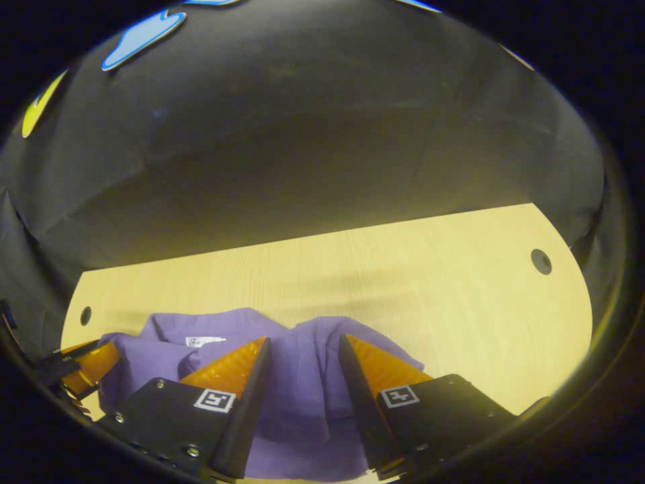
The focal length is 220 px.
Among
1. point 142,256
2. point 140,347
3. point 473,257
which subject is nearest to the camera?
point 140,347

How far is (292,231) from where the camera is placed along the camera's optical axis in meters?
0.30

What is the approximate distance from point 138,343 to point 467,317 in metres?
0.39

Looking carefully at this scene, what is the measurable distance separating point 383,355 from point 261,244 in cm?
24.9

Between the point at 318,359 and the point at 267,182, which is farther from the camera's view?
the point at 267,182

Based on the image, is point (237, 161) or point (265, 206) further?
point (265, 206)

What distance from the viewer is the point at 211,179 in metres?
0.21

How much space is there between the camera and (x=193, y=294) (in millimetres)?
248

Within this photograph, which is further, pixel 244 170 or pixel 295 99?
pixel 244 170

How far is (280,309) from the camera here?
22.8 cm

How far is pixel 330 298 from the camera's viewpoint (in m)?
0.24

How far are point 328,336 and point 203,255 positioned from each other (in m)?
0.25

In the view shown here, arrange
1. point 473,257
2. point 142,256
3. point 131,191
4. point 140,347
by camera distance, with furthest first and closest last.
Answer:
1. point 142,256
2. point 473,257
3. point 131,191
4. point 140,347

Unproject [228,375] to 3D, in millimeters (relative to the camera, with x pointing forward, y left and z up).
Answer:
(85, 48, -81)

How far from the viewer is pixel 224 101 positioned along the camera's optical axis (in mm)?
144

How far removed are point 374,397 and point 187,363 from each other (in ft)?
0.63

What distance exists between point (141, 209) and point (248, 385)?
0.961 feet

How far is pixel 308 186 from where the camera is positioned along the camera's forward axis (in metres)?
0.24

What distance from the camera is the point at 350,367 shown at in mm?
107

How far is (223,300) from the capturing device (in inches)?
9.45

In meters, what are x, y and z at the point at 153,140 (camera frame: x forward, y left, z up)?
(0.153, 0.179, 0.130)

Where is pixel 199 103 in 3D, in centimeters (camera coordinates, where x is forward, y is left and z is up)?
(13.9, 11.3, 15.4)

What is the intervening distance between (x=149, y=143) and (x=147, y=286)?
0.26 metres
